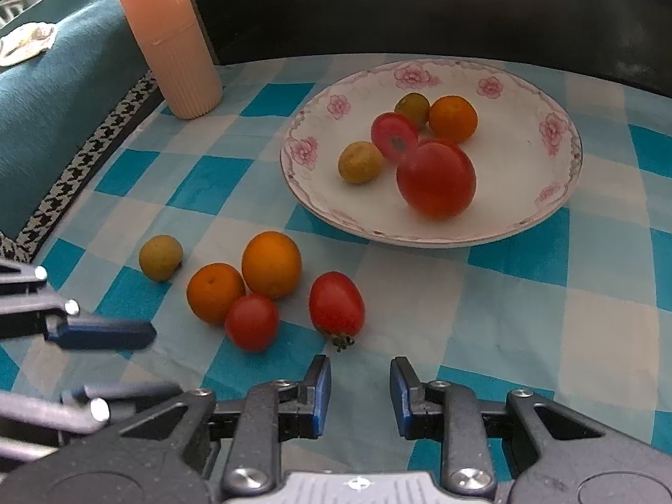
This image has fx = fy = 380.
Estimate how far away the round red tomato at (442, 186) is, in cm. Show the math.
True size: about 3.9 cm
Edges: (413, 150), (462, 210)
Size in the image = sqrt((462 - 413)^2 + (210 - 150)^2) = 77 px
Depth = focal length * true size / size in the image = 380 * 3.9 / 77 = 19.2 cm
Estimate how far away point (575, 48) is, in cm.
24.2
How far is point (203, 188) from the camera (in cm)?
26.5
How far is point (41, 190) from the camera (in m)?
0.246
